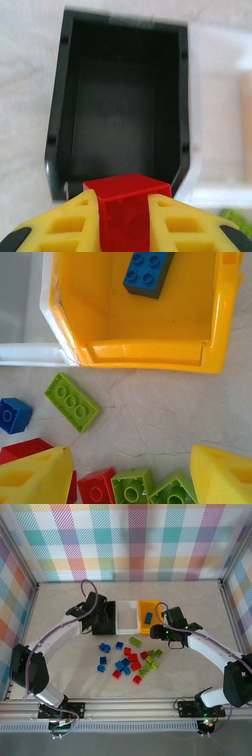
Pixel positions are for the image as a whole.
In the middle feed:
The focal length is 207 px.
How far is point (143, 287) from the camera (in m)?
0.184
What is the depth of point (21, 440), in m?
0.255
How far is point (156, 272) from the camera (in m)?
0.180
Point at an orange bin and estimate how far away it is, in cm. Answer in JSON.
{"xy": [145, 352], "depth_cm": 16.1}
